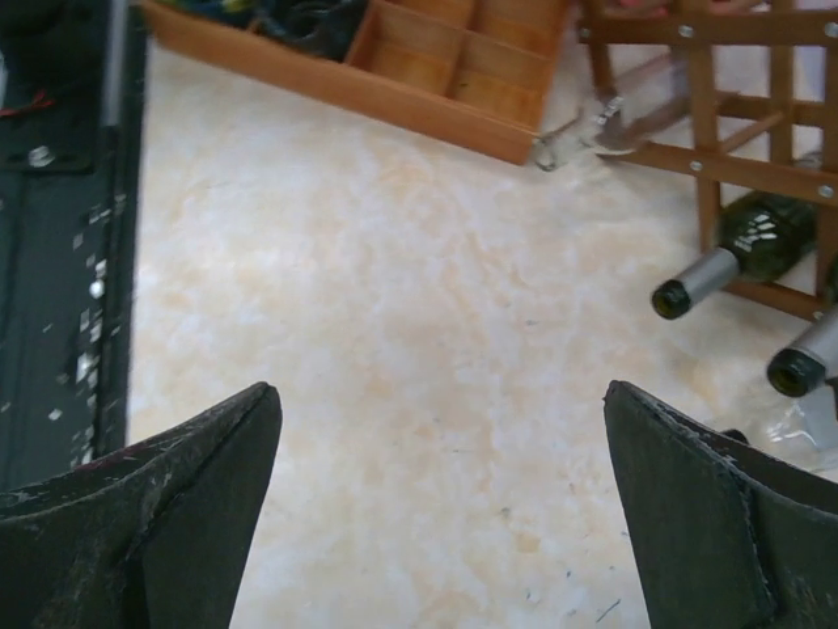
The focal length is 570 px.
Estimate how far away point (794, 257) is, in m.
0.441
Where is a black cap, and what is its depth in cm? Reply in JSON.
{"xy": [795, 370], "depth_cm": 32.6}
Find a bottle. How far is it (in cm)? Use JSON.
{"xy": [769, 222], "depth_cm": 43.8}
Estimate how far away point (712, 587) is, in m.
0.090
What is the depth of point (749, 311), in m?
0.529
